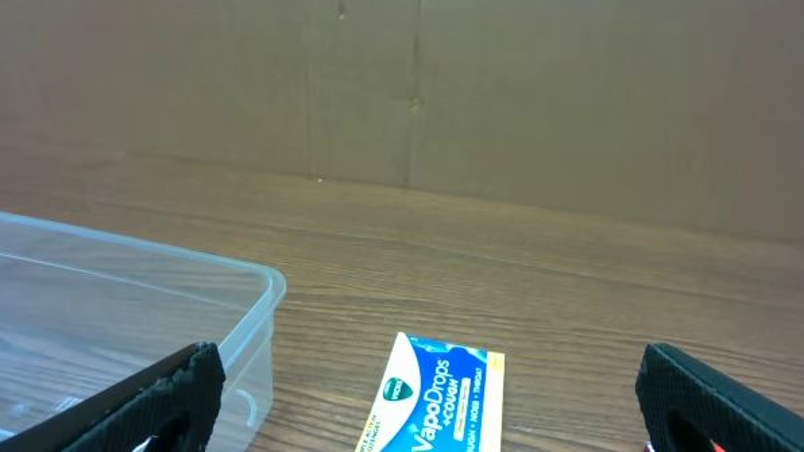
forward reach from the fingertips to the container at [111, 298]: 184 millimetres
the container left-right offset from the gripper axis: left by 227 millimetres
